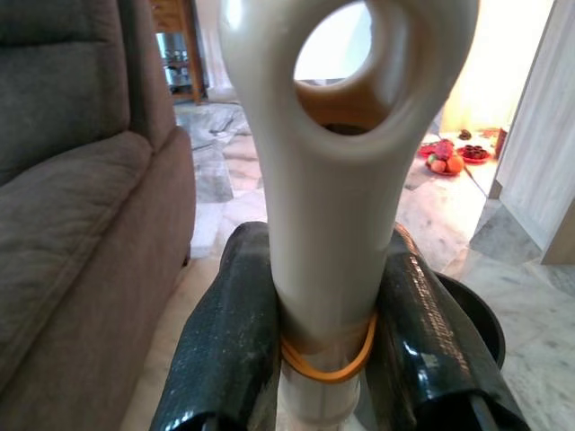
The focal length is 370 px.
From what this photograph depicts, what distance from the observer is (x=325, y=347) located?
0.070 metres

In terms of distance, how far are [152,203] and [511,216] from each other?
49.82 inches

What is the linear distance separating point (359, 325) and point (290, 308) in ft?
0.045

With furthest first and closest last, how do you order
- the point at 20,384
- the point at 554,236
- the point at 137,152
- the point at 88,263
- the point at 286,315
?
the point at 554,236 > the point at 137,152 > the point at 88,263 > the point at 20,384 > the point at 286,315

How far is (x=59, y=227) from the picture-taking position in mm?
517

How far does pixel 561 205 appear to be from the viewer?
1071mm

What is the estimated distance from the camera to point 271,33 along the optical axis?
0.067 m

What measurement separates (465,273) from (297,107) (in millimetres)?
1219

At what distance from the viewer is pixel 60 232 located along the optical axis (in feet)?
1.683

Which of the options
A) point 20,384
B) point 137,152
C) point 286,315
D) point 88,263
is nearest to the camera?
point 286,315

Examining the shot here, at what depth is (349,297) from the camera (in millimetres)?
63

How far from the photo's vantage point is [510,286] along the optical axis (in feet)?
3.578

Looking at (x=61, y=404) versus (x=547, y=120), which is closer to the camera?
(x=61, y=404)

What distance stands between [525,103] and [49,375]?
1.472 meters

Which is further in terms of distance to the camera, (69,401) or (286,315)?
(69,401)

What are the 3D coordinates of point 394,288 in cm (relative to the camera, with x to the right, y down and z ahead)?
(2.0, 1.4, 7.0)

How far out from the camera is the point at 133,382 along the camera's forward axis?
0.749m

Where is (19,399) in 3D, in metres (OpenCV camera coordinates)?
(-0.295, 0.201, 0.398)

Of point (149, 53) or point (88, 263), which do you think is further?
point (149, 53)

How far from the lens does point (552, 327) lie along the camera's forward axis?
3.175 feet

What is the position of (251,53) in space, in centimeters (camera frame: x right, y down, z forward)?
(-0.8, -3.1, 7.1)

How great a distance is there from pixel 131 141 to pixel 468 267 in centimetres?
104.1

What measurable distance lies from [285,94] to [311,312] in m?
0.043
